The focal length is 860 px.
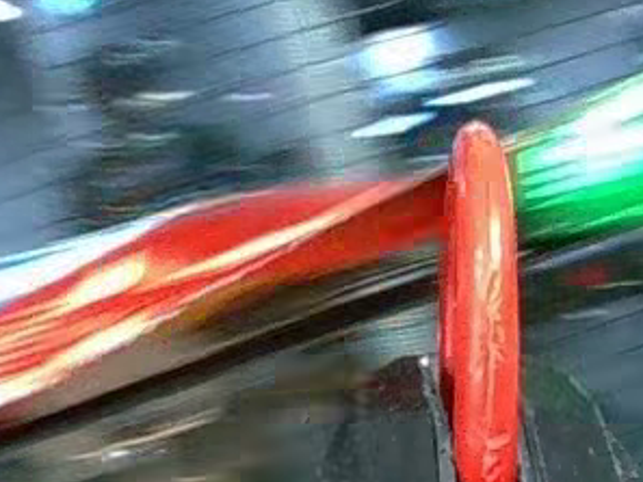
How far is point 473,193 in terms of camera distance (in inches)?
3.03

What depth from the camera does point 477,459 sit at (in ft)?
0.23

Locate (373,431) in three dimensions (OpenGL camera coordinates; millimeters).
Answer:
(5, -17, -75)

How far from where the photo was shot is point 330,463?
73mm

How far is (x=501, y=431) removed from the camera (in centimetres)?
6.9

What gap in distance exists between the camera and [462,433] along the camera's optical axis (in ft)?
0.23

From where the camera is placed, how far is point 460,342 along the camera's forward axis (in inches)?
2.83

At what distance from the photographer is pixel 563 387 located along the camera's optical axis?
78 mm

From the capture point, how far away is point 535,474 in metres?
0.07

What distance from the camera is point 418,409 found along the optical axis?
0.254 feet
